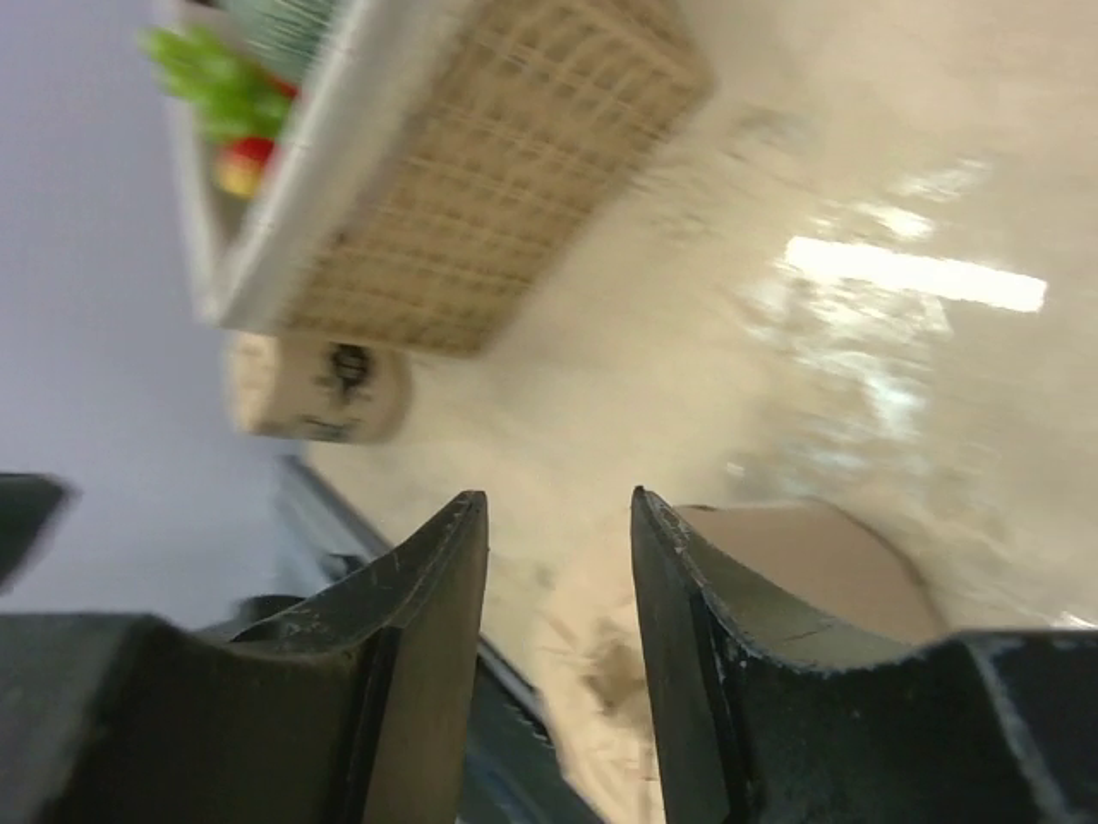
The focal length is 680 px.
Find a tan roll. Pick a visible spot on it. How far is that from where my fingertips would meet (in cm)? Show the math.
Where the fingertips would meet: at (556, 503), depth: about 14.9 cm
Tan roll: at (295, 387), depth: about 50.4 cm
Ahead = object depth - fingertip depth = 50.4 - 14.9 = 35.5 cm
Right of the fingertips: about -19.8 cm
Down from the fingertips: about -4.4 cm
Total distance = sqrt(ahead^2 + right^2 + down^2) = sqrt(35.5^2 + (-19.8)^2 + (-4.4)^2) = 40.9 cm
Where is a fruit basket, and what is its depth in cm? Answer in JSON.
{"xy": [458, 136], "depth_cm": 31.7}
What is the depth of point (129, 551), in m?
0.675
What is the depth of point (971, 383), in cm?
25.1
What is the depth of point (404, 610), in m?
0.081
